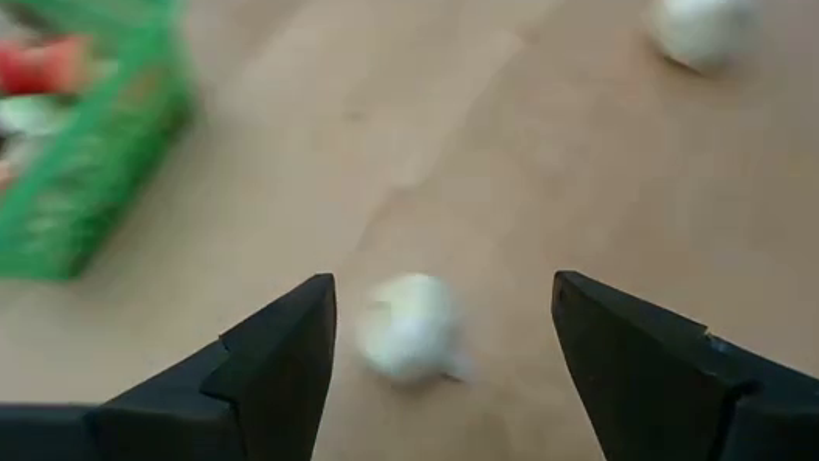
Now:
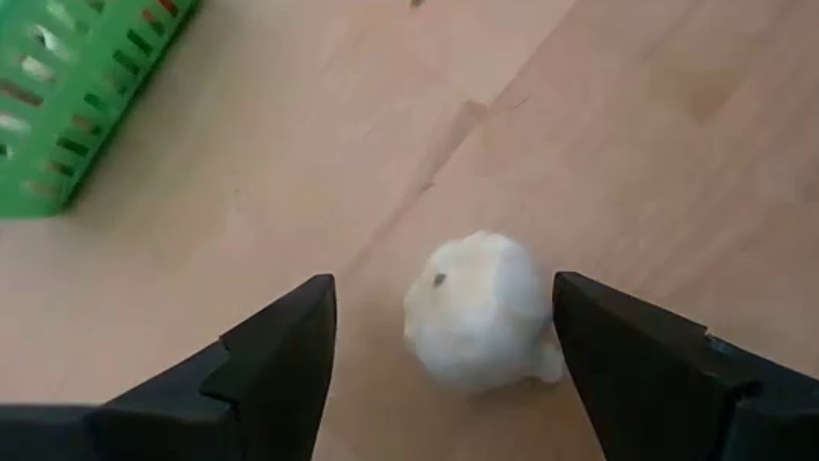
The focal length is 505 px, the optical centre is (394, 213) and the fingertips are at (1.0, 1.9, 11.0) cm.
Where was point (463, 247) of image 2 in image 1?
[398, 284]
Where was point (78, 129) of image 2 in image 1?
[98, 209]
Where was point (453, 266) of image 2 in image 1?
[393, 296]
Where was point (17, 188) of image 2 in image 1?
[46, 253]
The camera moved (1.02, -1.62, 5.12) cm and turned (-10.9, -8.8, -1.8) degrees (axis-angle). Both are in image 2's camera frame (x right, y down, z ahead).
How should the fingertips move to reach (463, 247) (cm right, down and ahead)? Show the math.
Same point in image 1: (398, 284)
Lens distortion: small
Corrected for the turn = (398, 284) rotated by (10.9, 8.8, 1.8) degrees = (475, 189)
Disparity in y = 189 - 247 = -58 px
Pixels from centre = 189 - 213 = -24 px
Depth = (focal length · move down - pixels from centre · move ahead) / disparity = (505 · (-1.62) - (-24) · 5.12) / (-58) = (-818.1 - (-122.88)) / (-58) = -695.22 / (-58) = 12.0 cm
Right of the camera = (x - centre x) · depth / focal length = (463 - 394) · 12.0 / 505 = 1.6 cm
Down from the camera = (y - centre y) · depth / focal length = (247 - 213) · 12.0 / 505 = 0.8 cm
Offset = (right, down, depth) - fingertips = (1.6, 0.8, 12.0) - (1.0, 1.9, 11.0) = (0.6, -1.1, 1.0) cm
Would the fingertips close on that exact spot? maybe
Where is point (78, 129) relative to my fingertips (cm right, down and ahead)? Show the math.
Same point in image 1: (98, 209)
Lens distortion: small
Corrected for the turn = (98, 209) rotated by (10.9, 8.8, 1.8) degrees = (191, 108)
Disparity in x = 191 - 78 = 113 px
Pixels from centre = 191 - 394 = -203 px
Depth = (focal length · move right - pixels from centre · move ahead) / disparity = (505 · 1.02 - (-203) · 5.12) / 113 = (515.1 - (-1039.36)) / 113 = 1554.46 / 113 = 13.8 cm
Right of the camera ≈ -8.8 cm
Down from the camera ≈ -2.3 cm
Offset = (right, down, depth) - fingertips = (-8.8, -2.3, 13.8) - (1.0, 1.9, 11.0) = (-9.8, -4.2, 2.8) cm
Would the fingertips close on that exact spot? no
